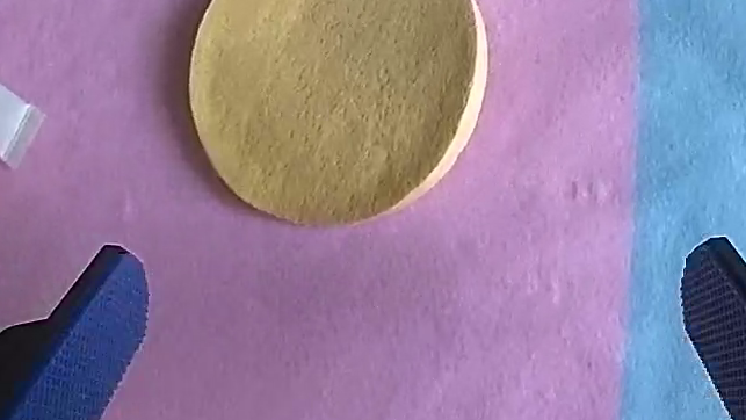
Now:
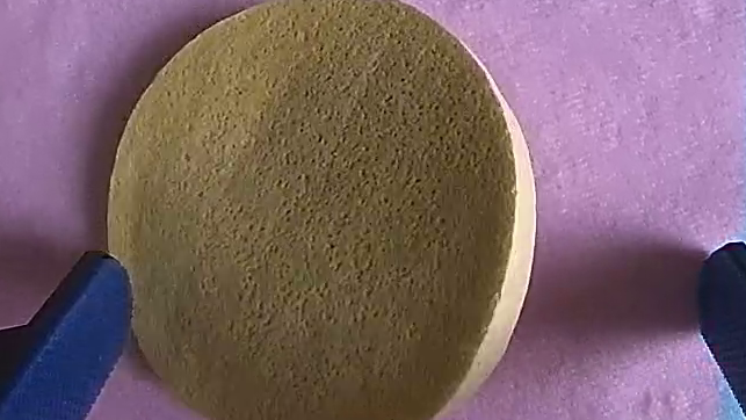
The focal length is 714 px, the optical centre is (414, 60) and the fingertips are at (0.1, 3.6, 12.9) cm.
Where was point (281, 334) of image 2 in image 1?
[328, 134]
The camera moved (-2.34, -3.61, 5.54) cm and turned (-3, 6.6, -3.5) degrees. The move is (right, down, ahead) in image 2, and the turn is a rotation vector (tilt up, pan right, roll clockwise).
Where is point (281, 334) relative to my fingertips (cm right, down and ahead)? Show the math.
Match in image 1: (328, 134)
Lens distortion: large, but it has little effect on this depth
With the camera's turn undone = (328, 134) rotated by (3, -6.6, 3.5) degrees = (240, 90)
Disparity in y = 90 - 334 = -244 px
Pixels from centre = 90 - 60 = 30 px
Depth = (focal length * move down - pixels from centre * move ahead) / disparity = (714 * (-3.61) - 30 * 5.54) / (-244) = (-2577.54 - 166.2) / (-244) = -2743.74 / (-244) = 11.2 cm
Right of the camera: about -2.3 cm
Down from the camera: about 4.6 cm
Offset = (right, down, depth) - fingertips = (-2.3, 4.6, 11.2) - (0.1, 3.6, 12.9) = (-2.4, 1.0, -1.7) cm
Between the fingers? maybe
